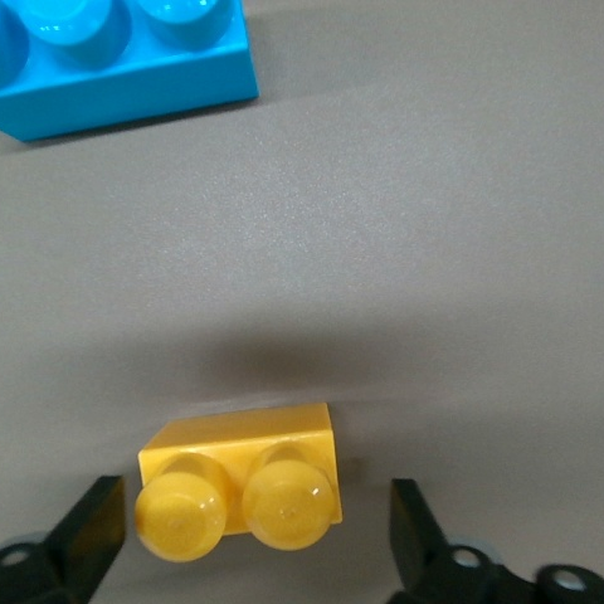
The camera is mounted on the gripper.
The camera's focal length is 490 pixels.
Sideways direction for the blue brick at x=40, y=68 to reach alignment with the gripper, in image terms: right.
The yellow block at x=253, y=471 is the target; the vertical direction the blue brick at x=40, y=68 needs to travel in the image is down.
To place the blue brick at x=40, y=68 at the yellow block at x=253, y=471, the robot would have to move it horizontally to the right in the image.
